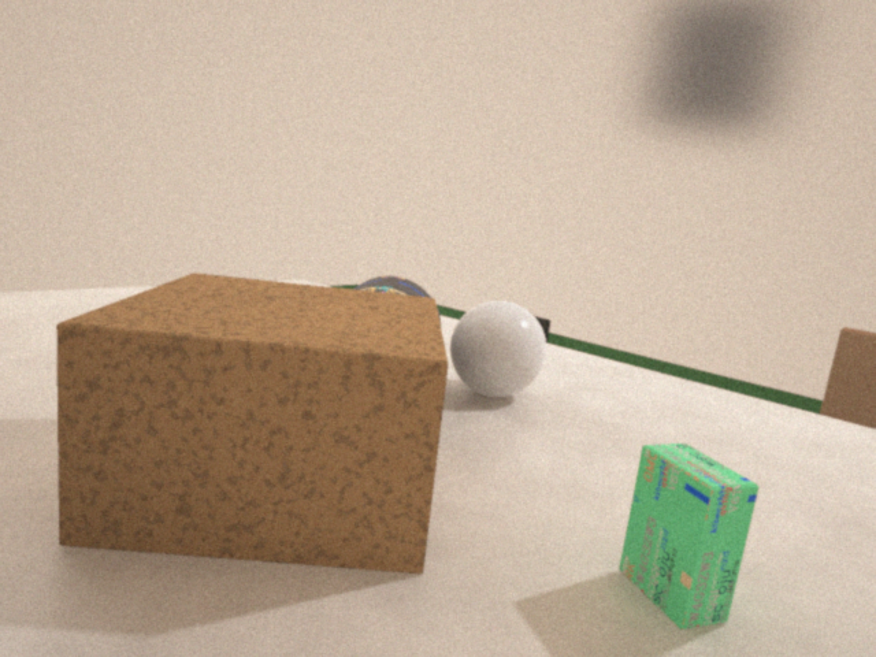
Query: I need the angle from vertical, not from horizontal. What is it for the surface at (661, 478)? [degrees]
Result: 0°.
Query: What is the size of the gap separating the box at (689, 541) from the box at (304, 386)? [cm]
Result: 7.6 cm.
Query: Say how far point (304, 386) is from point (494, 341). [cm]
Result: 21.4 cm.
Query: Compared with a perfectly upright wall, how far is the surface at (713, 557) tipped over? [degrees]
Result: 0°.
